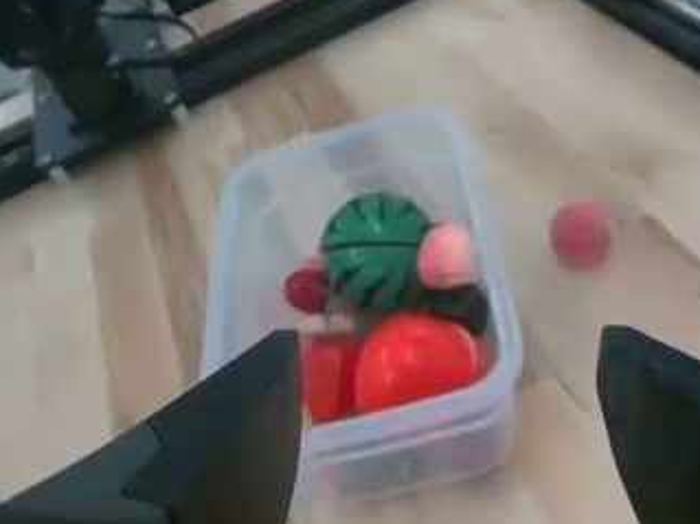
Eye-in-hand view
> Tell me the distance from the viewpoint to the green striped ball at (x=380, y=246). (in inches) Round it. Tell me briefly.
The estimated depth of the green striped ball at (x=380, y=246) from the camera is 13 in.
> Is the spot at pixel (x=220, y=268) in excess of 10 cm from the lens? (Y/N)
Y
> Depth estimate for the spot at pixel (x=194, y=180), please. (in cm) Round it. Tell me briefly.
The camera sees the spot at pixel (x=194, y=180) at a depth of 52 cm.
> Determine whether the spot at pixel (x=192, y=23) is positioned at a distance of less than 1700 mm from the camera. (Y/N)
Y
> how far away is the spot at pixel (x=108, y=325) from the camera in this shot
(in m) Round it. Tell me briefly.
The spot at pixel (x=108, y=325) appears at a camera distance of 0.45 m.
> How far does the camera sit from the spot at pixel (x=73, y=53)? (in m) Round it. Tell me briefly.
The camera is separated from the spot at pixel (x=73, y=53) by 0.54 m.
